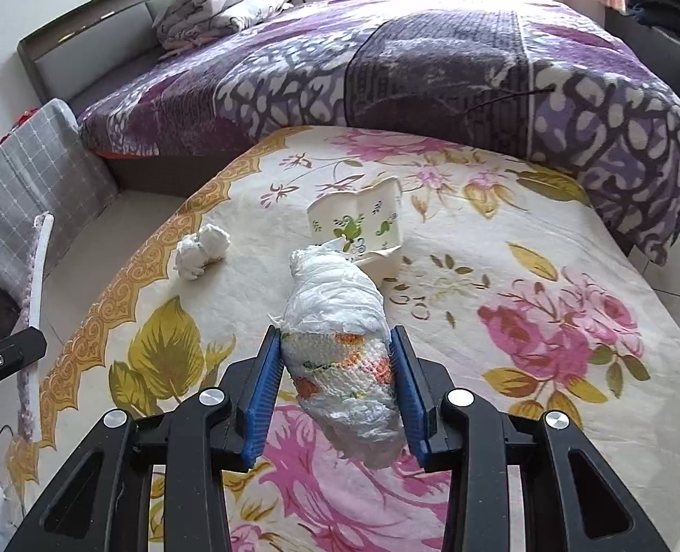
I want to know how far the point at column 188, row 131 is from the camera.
The point at column 188, row 131 sits about 62.6 centimetres away.
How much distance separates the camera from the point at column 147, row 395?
24.2 centimetres.
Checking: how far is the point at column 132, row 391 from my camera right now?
About 24.6 centimetres from the camera.
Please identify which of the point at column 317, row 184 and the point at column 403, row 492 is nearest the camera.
That's the point at column 403, row 492.
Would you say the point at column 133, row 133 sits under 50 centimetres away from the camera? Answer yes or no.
No.
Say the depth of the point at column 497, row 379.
About 19.6 centimetres.
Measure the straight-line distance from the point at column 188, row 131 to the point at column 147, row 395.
It's about 59.7 centimetres.
